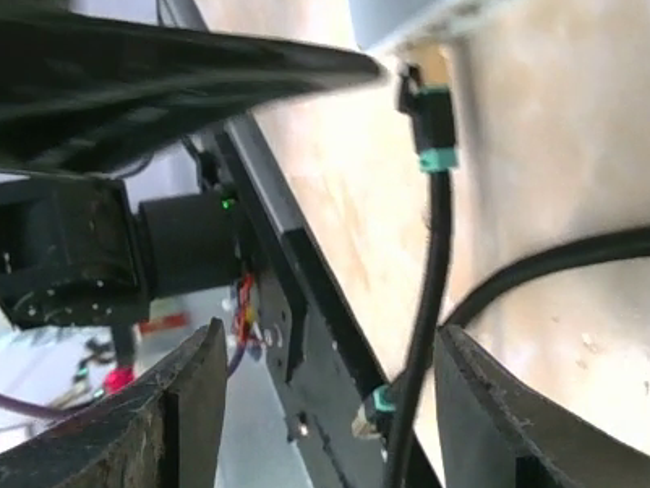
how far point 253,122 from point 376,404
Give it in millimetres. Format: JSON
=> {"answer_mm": 216}
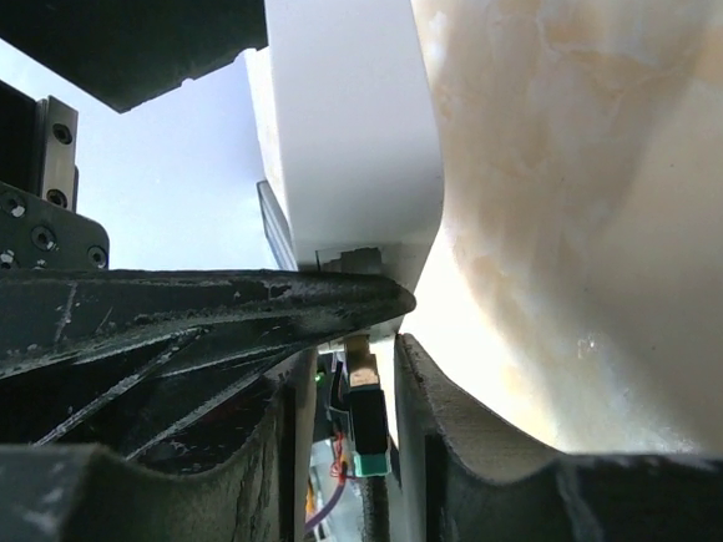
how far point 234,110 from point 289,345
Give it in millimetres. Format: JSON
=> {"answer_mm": 551}
